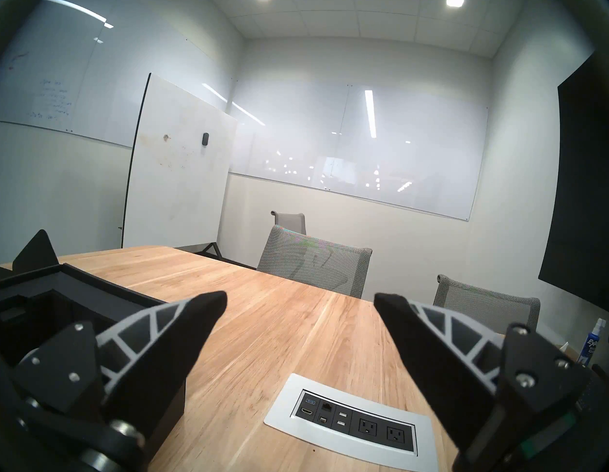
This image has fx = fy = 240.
pixel column 69, row 209 range from camera: 1.44 metres
pixel column 342, row 87 depth estimate: 2.47 metres
point-to-point distance pixel column 167, row 106–pixel column 69, row 209: 1.12 metres
depth to pixel column 209, row 74: 2.39 metres
depth excess of pixel column 167, row 106 over pixel column 166, row 290: 1.17 metres
range to pixel column 128, row 57: 1.51 metres
pixel column 73, row 236 distance to camera: 1.51 metres
